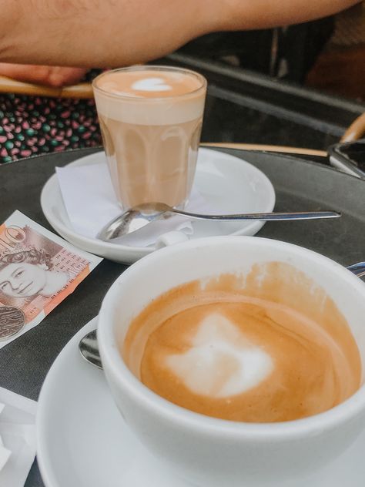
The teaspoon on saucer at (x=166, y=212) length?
14.1 cm
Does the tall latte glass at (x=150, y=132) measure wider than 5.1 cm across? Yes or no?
yes
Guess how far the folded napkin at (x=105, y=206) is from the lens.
49.6 cm
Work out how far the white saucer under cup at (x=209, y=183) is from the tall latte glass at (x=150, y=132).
6.9 cm
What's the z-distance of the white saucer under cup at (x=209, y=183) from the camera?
52.7 cm
